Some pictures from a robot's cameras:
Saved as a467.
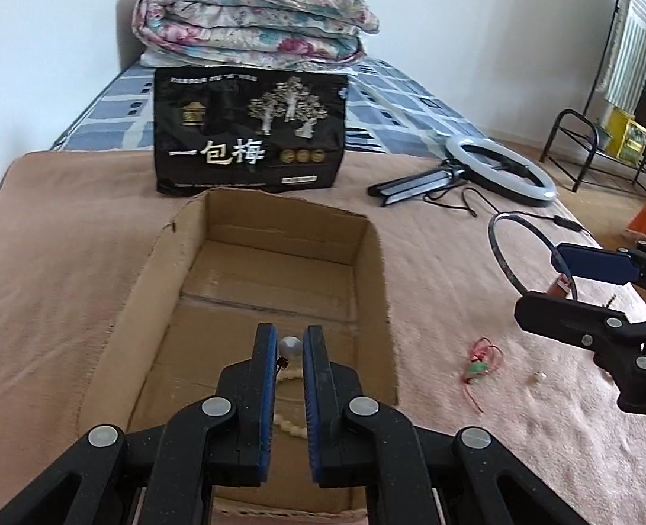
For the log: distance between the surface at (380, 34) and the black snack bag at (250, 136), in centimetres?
137.5 cm

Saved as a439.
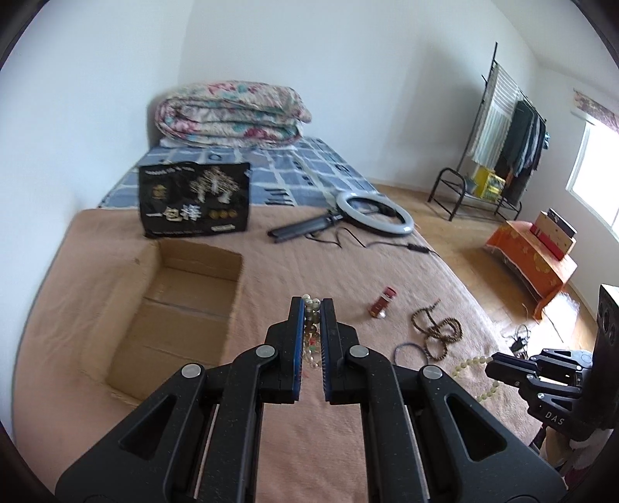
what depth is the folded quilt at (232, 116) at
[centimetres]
94.0 cm

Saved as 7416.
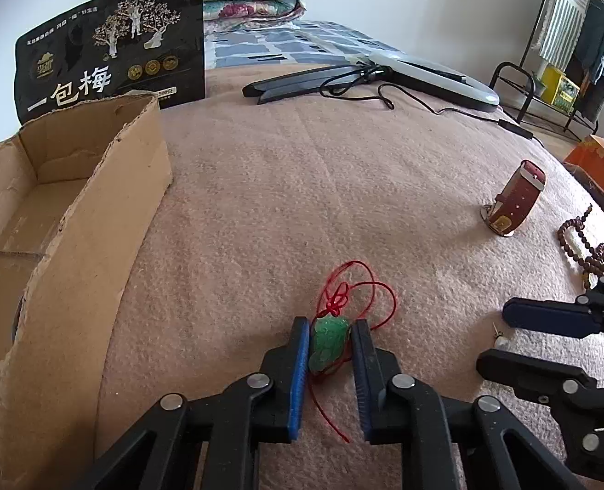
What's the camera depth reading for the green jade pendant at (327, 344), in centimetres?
10.9 cm

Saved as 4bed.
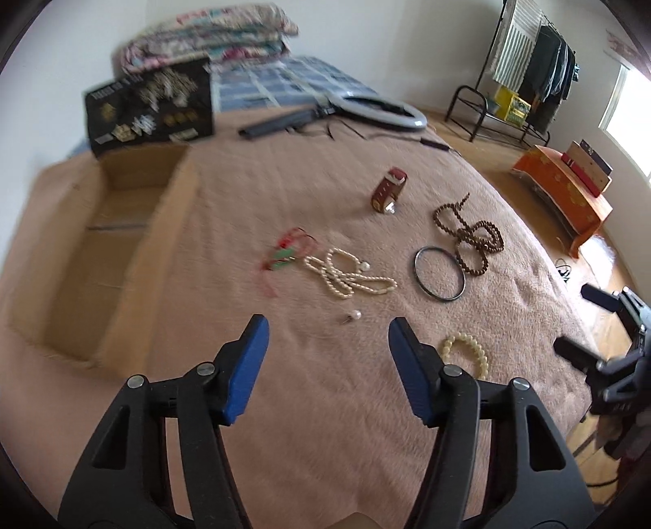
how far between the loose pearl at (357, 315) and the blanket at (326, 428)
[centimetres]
9.9 cm

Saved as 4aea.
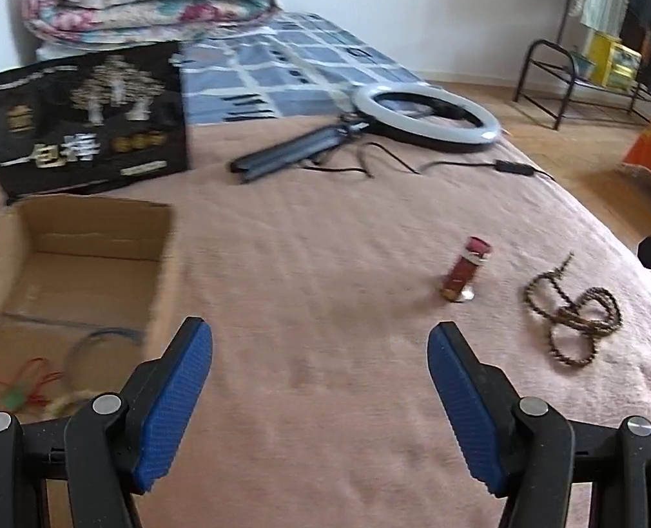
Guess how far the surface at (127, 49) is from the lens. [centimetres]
31.9 cm

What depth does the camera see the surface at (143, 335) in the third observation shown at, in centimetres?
10.9 cm

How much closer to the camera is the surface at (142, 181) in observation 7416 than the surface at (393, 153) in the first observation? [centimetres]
51.4 cm

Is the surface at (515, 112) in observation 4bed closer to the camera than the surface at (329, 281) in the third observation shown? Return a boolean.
false

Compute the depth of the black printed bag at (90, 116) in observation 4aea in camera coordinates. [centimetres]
33.9 cm

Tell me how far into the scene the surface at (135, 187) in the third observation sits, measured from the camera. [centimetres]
12.3 cm

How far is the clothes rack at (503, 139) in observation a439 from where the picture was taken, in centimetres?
147.1 cm

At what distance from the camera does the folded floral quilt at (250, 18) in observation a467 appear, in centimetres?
86.0 cm

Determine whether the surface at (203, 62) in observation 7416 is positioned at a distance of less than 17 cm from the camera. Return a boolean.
false

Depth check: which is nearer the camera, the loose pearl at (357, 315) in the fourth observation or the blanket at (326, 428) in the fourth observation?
the blanket

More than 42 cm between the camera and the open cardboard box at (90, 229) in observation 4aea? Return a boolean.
false

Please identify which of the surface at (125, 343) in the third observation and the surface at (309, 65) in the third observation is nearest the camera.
the surface at (125, 343) in the third observation

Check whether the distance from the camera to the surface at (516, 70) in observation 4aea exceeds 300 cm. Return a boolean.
false

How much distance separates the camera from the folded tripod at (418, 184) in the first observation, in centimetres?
50.4 cm

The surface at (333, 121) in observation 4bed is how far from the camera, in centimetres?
46.4 cm

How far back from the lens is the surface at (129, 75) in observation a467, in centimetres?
81.3 cm

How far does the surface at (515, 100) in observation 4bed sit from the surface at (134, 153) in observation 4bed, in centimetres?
235.3 cm

